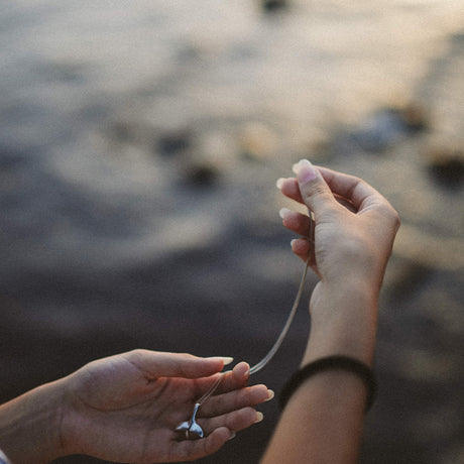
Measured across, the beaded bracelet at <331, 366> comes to 63 mm.
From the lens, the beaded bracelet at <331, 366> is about 539 mm away.
